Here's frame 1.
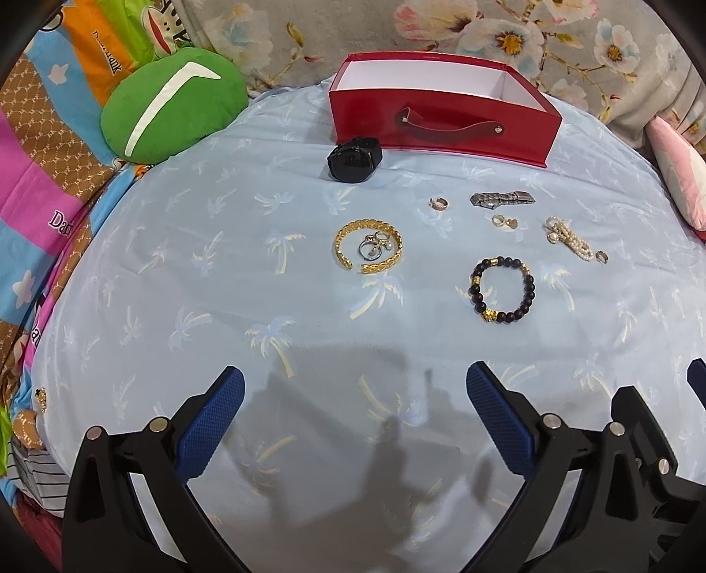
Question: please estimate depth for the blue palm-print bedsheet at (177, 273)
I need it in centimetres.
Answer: 24.6 cm

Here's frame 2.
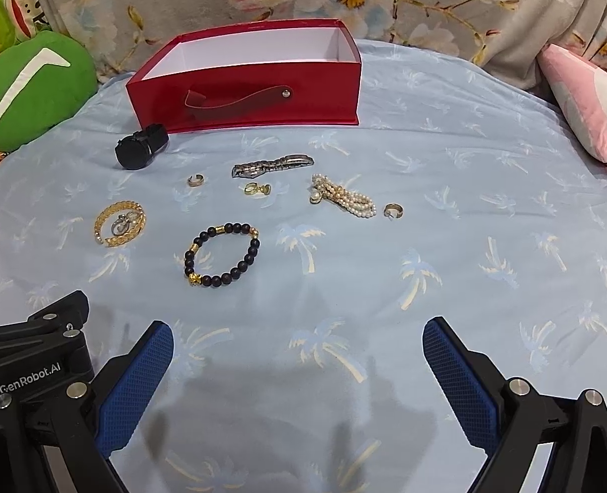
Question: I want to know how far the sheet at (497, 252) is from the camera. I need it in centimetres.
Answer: 24.9 cm

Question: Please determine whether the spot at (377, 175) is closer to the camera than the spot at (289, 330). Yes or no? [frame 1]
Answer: no

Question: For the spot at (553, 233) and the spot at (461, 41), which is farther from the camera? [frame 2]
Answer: the spot at (461, 41)

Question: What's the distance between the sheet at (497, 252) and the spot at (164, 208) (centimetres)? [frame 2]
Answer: 32.9 cm

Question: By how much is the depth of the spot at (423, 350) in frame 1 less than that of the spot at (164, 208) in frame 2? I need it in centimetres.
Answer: 10.6 cm

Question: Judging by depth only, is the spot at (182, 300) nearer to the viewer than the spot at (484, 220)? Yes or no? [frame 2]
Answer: yes

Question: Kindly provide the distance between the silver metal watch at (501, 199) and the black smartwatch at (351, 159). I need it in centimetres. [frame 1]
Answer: 17.5 cm

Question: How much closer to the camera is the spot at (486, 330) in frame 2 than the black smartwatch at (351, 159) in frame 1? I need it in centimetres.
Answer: 7.9 cm

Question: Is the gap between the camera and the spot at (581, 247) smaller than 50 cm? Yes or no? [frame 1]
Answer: yes

